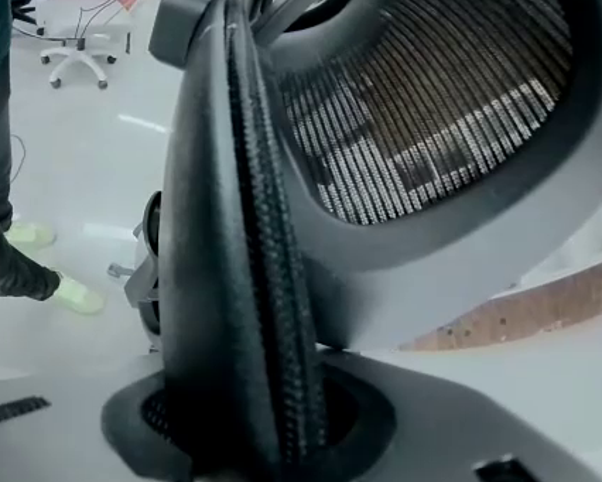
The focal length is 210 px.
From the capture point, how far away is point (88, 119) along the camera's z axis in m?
0.70

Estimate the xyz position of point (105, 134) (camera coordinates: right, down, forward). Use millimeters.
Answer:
(-1024, -584, 770)

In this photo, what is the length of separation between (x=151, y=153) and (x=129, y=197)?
0.31 metres

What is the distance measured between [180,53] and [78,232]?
93.7 centimetres

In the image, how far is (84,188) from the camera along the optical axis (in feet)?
2.19

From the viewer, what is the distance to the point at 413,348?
56.42 inches

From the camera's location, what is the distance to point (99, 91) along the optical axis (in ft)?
2.47

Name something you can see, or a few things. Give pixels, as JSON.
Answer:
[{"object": "backrest", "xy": [438, 92]}, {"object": "white chair", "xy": [78, 16]}]

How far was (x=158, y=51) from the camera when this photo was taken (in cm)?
21.2

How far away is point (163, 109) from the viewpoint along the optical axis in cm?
105.7

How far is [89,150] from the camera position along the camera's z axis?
704 millimetres

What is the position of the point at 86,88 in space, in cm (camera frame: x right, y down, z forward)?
(-121.8, -93.2, 69.3)

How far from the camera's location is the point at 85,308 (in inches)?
22.94
